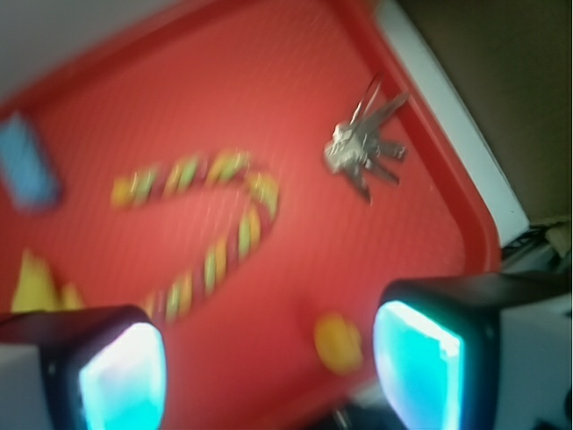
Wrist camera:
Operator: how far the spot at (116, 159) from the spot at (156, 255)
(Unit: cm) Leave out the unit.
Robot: 7.7
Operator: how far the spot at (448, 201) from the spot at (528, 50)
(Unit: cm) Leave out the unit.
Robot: 10.8
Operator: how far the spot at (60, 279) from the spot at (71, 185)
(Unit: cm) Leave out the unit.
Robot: 6.8
